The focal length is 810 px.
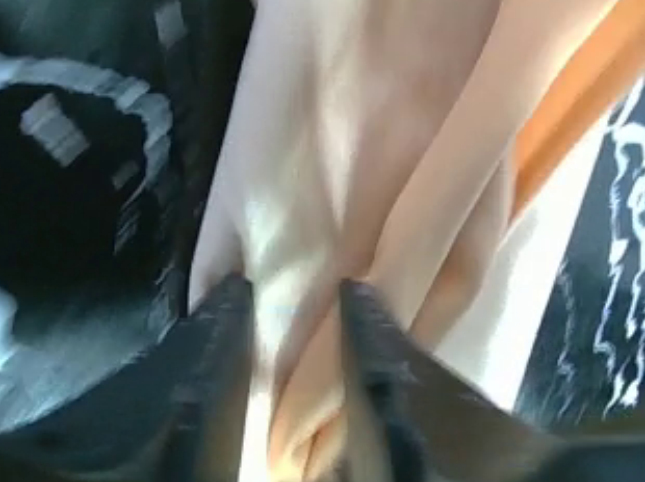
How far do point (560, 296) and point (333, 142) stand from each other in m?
0.11

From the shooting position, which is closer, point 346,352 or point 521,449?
point 521,449

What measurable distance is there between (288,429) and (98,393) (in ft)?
0.24

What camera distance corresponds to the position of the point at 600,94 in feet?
0.52

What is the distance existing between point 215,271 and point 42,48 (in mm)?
49

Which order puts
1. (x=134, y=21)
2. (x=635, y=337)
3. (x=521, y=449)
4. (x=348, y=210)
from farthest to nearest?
(x=635, y=337) > (x=348, y=210) > (x=134, y=21) > (x=521, y=449)

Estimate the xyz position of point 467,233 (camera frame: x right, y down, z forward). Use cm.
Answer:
(2.7, -0.2, 15.5)

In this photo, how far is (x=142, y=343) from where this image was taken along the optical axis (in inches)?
5.79

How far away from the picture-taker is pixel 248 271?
0.475 ft

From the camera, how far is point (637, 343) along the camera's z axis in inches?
10.81

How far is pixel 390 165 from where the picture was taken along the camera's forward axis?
0.15 meters

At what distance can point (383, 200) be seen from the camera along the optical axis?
15.3 cm

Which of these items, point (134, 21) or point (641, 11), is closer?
point (134, 21)

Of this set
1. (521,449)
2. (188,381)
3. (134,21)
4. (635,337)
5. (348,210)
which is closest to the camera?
(521,449)

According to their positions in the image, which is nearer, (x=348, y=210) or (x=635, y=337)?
(x=348, y=210)

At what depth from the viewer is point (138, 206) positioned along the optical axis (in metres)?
0.14

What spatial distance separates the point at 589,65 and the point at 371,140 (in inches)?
1.83

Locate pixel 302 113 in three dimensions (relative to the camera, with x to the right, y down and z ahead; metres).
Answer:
(-0.003, -0.022, 0.140)

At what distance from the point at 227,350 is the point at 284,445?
0.05 meters

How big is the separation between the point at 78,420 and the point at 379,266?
0.08 meters

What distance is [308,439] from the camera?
0.16 m

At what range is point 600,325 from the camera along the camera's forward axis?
25.3 cm

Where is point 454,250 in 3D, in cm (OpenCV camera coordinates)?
(2.5, 0.2, 15.5)
